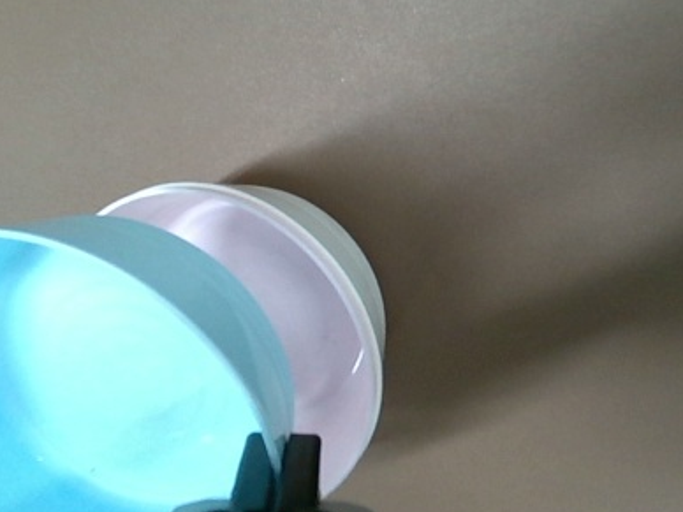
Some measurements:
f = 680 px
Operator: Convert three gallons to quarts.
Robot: Three gallons is 12 quarts.
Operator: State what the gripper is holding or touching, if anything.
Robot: The gripper has the rim of the blue bowl between its dark fingers.
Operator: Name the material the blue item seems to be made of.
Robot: plastic, by the look of it
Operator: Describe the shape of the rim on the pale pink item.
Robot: round
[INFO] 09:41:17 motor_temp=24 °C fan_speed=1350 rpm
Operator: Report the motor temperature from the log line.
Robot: 24 °C
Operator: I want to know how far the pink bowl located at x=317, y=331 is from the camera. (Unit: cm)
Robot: 25.6 centimeters
